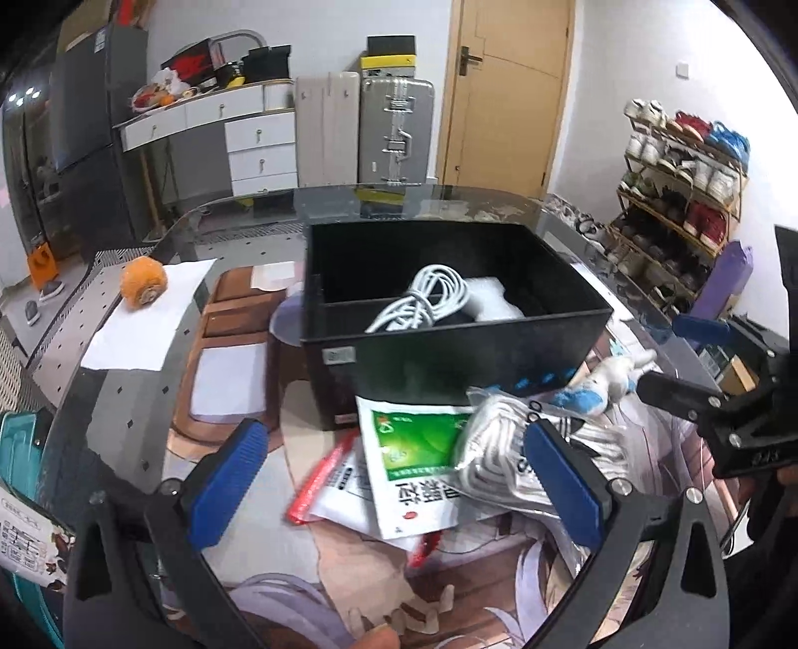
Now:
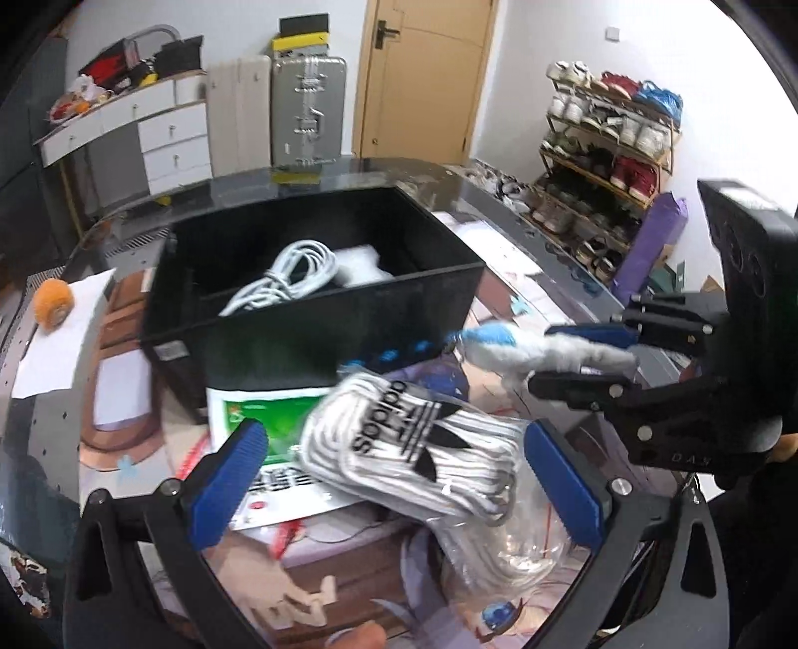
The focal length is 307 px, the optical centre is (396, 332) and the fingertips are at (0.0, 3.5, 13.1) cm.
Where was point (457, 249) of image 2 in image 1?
[586, 293]
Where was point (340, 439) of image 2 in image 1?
[502, 459]
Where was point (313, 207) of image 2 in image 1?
[445, 234]
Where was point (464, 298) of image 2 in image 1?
[588, 340]
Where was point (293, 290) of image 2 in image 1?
[434, 312]
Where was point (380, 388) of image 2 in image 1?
[521, 413]
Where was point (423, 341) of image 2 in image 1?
[550, 374]
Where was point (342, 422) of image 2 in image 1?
[500, 443]
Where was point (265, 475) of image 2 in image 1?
[418, 486]
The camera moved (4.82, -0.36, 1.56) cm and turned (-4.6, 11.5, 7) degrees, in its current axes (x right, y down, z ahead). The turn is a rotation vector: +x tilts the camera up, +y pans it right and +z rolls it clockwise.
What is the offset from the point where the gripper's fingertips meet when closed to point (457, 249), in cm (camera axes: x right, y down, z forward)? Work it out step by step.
Match in image 1: (586, 293)
Lens distortion: too large to triangulate
Depth ≈ 17.7 cm
Right of the camera ≈ 3.7 cm
Down from the camera ≈ -5.0 cm
From the fingertips = (right, down, depth) - fingertips = (3.7, -5.0, 17.7) - (0.0, 3.5, 13.1) = (3.7, -8.5, 4.6) cm
If I closed now, would that point be between the fingertips? no
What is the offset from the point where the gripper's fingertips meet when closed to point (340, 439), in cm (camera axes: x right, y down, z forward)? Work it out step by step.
Match in image 1: (502, 459)
Lens distortion: too large to triangulate
Depth ≈ 11.8 cm
Right of the camera ≈ -2.3 cm
Down from the camera ≈ 4.4 cm
From the fingertips = (right, down, depth) - fingertips = (-2.3, 4.4, 11.8) - (0.0, 3.5, 13.1) = (-2.3, 0.9, -1.3) cm
If I closed now, would that point be between the fingertips? maybe
